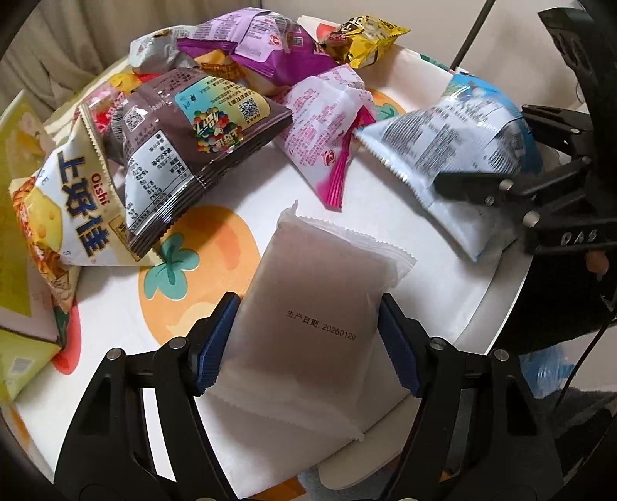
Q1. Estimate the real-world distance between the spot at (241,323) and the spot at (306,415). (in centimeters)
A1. about 5.2 cm

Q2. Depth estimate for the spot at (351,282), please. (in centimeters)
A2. about 10.5 cm

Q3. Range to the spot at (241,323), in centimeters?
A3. about 9.4 cm

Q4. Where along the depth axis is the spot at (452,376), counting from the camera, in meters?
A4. about 0.055 m

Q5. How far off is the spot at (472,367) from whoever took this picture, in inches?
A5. about 2.3 in

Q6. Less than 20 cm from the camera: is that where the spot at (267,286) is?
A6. yes

